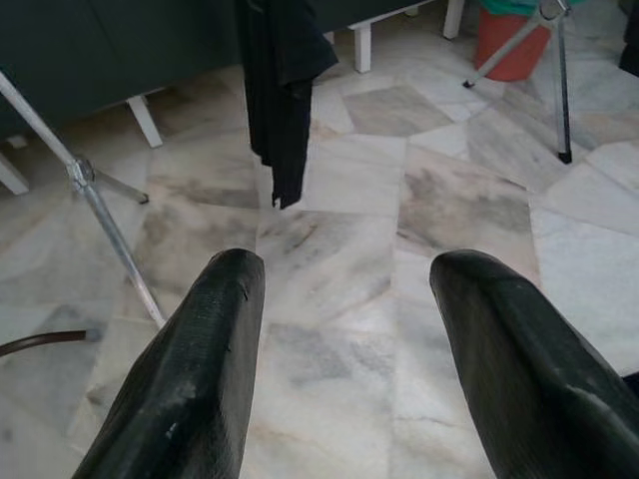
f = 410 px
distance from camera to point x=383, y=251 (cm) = 90.3
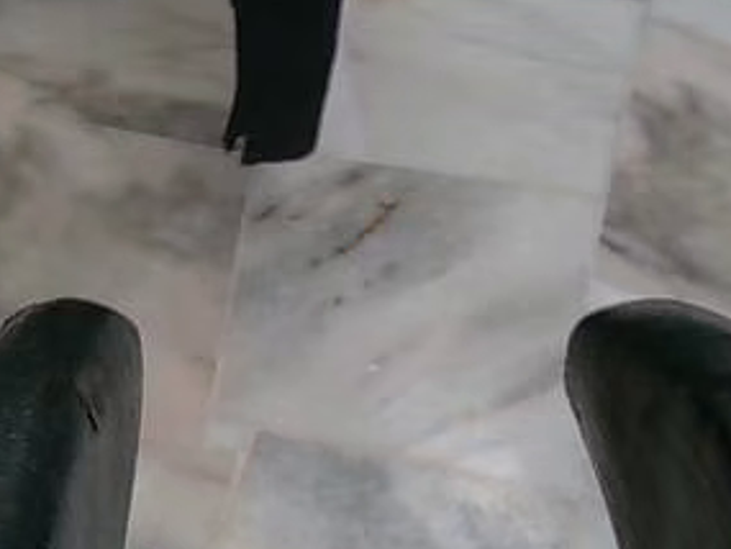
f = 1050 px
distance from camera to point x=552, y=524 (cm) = 78.4
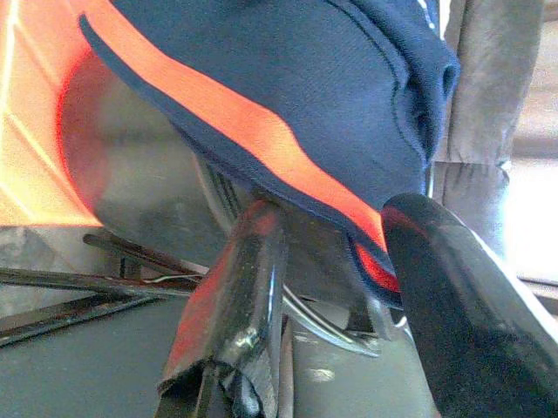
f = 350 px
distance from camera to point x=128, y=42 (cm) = 13.0
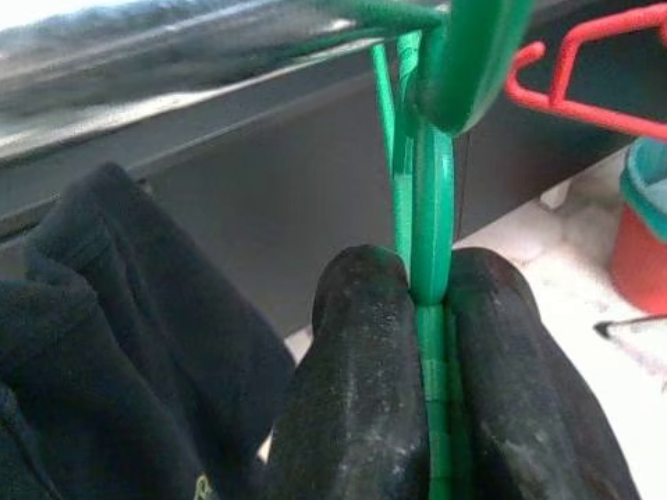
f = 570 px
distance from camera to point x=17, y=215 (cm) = 42.8
